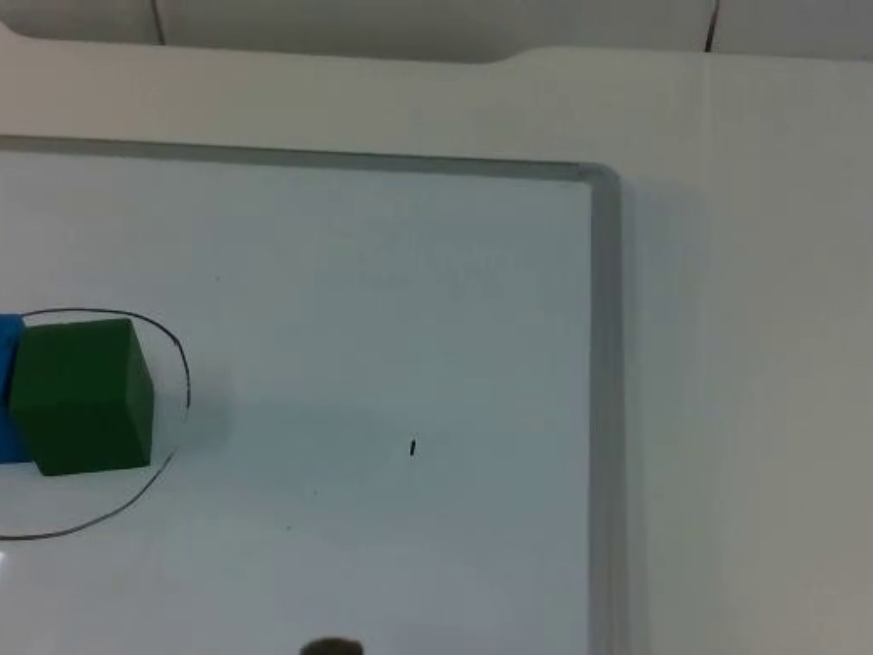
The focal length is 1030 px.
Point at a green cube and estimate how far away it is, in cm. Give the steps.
Pixel: (80, 405)
Opposite edges: (74, 322), (87, 472)
Span in pixels = sqrt((87 - 74)^2 + (472 - 322)^2) = 151 px
Actual span ≈ 6.8 cm
Distance from the camera = focal length * actual span / span in pixels = 1030 * 6.8 / 151 = 46.4 cm
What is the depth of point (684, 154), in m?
0.620
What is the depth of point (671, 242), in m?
0.570
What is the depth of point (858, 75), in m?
0.667
